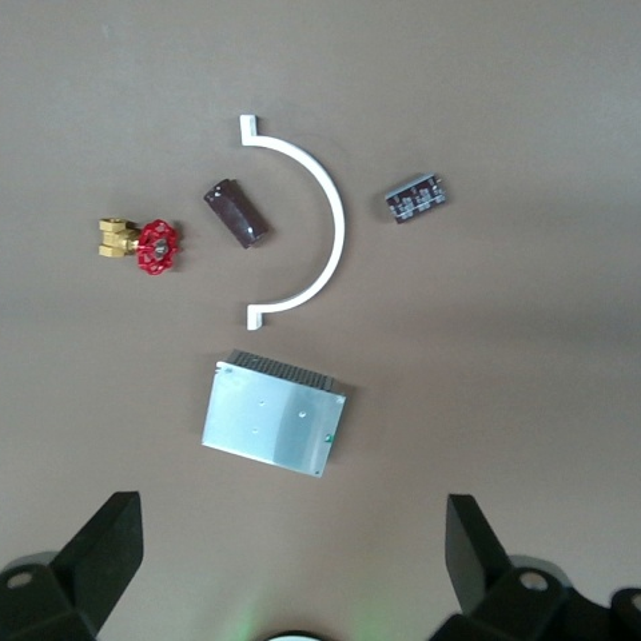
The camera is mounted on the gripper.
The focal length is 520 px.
If the gripper's lateral error is its position minus the red-handled brass valve located at (154,243)'s, with leftward positive in the camera view, is that error positive or negative? negative
If someone viewed this photo upside down, would the red-handled brass valve located at (154,243) look lower than the white curved bracket located at (246,120) to them? no
